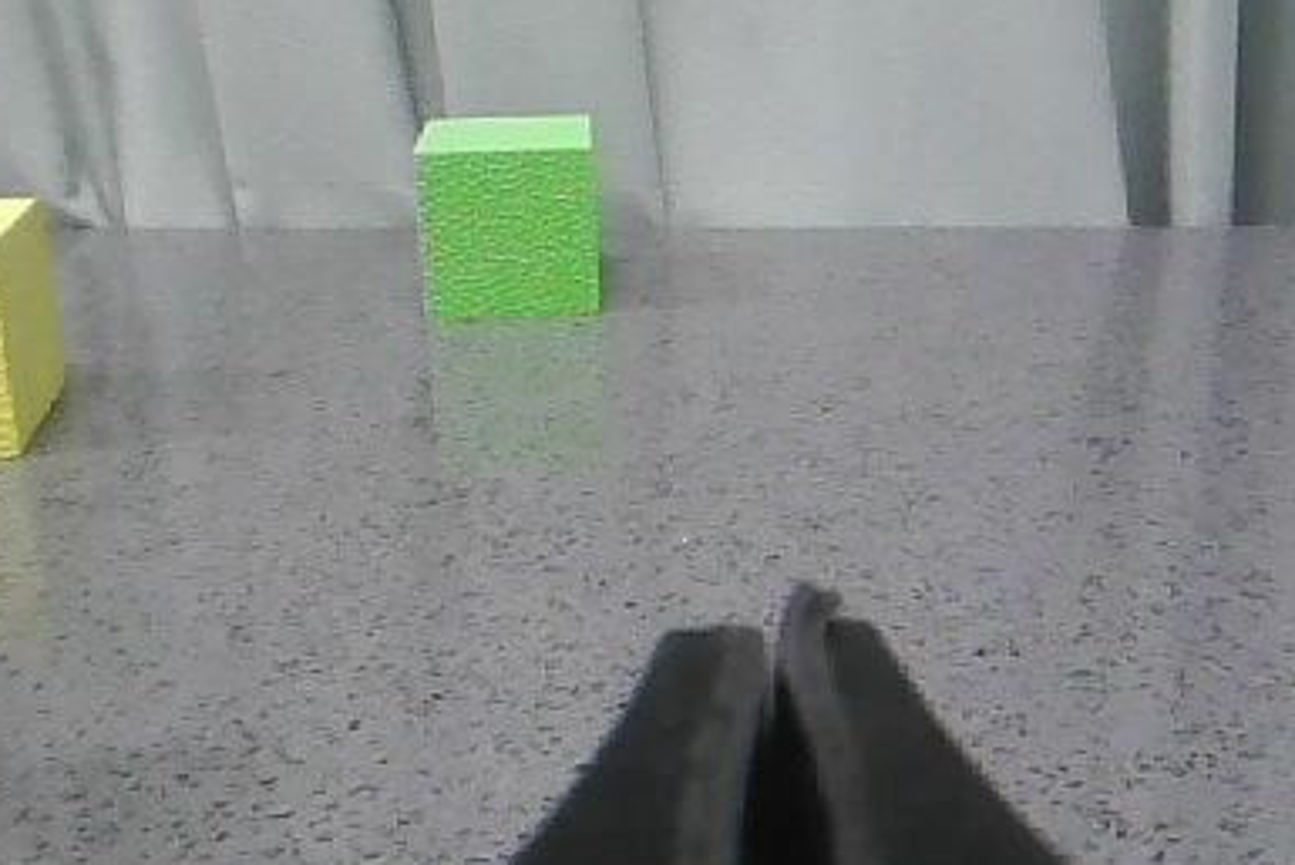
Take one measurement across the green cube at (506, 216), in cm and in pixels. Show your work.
Actual span ≈ 6.0 cm
Endpoints: (422, 219), (597, 214)
Span in the image = √((597 - 422)² + (219 - 214)²) = 175 px
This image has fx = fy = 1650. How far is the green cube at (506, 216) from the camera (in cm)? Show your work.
Depth = focal length · actual span / span in the image = 1650 · 6.0 / 175 = 56.6 cm
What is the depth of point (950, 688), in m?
0.334
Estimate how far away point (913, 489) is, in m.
0.432
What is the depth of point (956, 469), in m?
0.444
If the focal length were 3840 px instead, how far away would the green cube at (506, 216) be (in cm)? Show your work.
Depth = focal length · actual span / span in the image = 3840 · 6.0 / 175 = 131.7 cm
